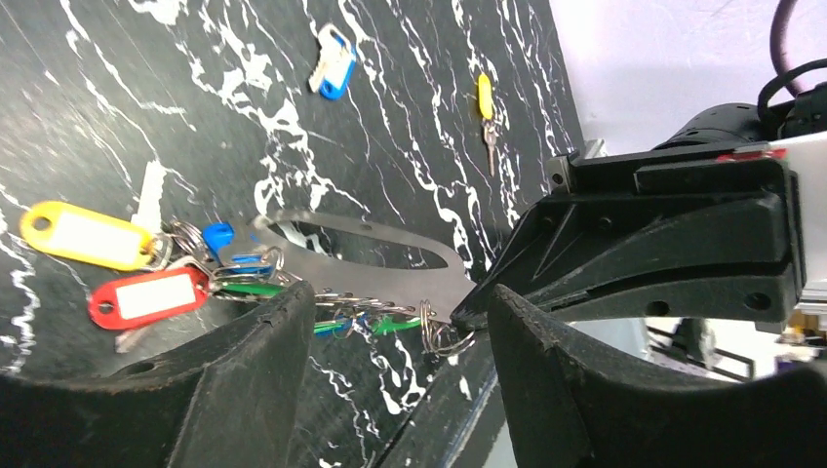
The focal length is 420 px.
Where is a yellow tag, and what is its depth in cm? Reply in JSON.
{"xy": [73, 233], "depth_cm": 17.9}
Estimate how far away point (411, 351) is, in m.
0.34
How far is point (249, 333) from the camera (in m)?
0.09
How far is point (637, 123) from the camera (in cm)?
65.6
